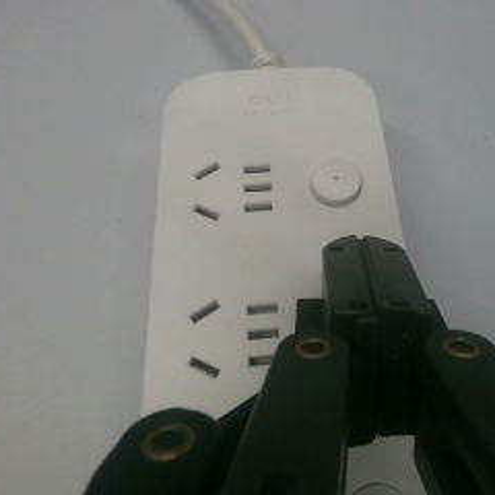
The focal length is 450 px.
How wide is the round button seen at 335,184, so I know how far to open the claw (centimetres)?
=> To grasp the round button seen at 335,184, the gripper must open about 1.4 centimetres.
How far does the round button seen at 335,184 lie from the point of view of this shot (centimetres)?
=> The round button seen at 335,184 appears at a camera distance of 12.4 centimetres.
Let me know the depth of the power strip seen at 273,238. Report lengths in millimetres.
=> The power strip seen at 273,238 is at a depth of 119 millimetres.
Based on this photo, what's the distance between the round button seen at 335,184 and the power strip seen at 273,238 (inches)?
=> Going straight from the round button seen at 335,184 to the power strip seen at 273,238 covers 0.9 inches.
